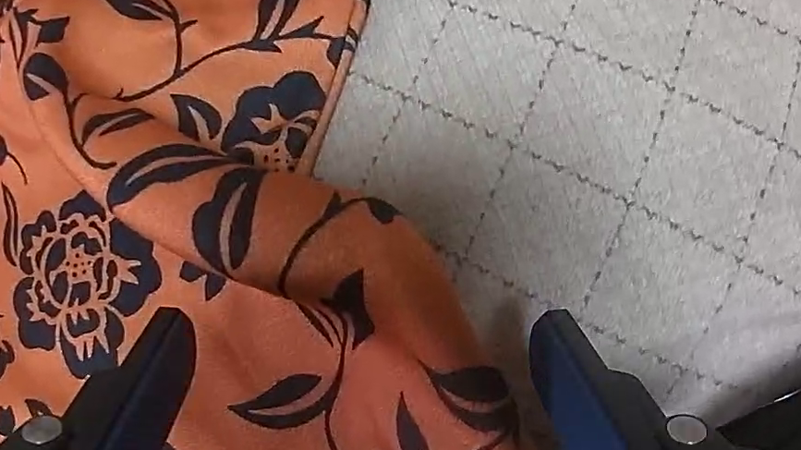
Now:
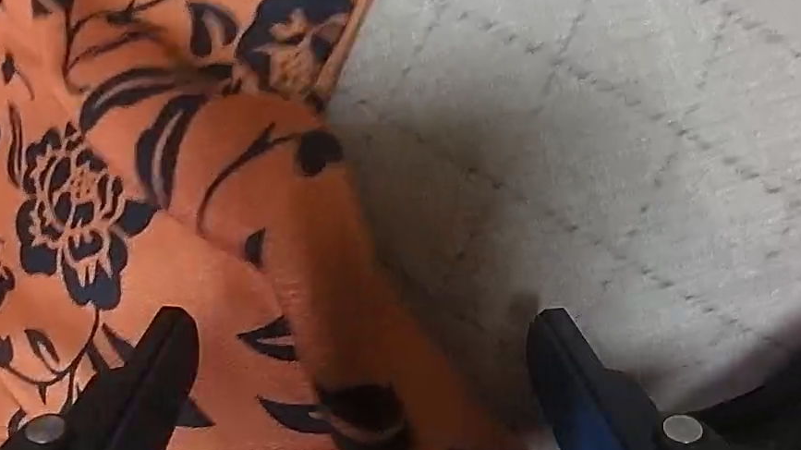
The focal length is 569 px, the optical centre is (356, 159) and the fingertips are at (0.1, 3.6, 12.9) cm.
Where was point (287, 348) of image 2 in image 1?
[277, 418]
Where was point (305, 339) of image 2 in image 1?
[295, 406]
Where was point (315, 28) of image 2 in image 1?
[291, 120]
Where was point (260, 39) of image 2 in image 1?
[241, 133]
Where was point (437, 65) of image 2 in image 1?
[404, 153]
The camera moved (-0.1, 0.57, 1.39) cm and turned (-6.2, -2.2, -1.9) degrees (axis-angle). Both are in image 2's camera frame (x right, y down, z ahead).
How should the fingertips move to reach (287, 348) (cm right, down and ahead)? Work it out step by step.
In image 1: (277, 418)
Lens distortion: too large to triangulate
Estimated depth ≈ 13.7 cm
Right of the camera ≈ -1.7 cm
Down from the camera ≈ 4.8 cm
Offset = (right, down, depth) - fingertips = (-1.7, 4.8, 13.7) - (0.1, 3.6, 12.9) = (-1.8, 1.2, 0.8) cm
Between the fingers? maybe
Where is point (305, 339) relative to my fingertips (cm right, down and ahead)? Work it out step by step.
In image 1: (295, 406)
Lens distortion: too large to triangulate
Estimated depth ≈ 11.6 cm
Right of the camera = (x - centre x) × depth / focal length = (305 - 356) × 11.6 / 569 = -1.0 cm
Down from the camera = (y - centre y) × depth / focal length = (339 - 159) × 11.6 / 569 = 3.7 cm
Offset = (right, down, depth) - fingertips = (-1.0, 3.7, 11.6) - (0.1, 3.6, 12.9) = (-1.1, 0.1, -1.3) cm
Between the fingers? yes
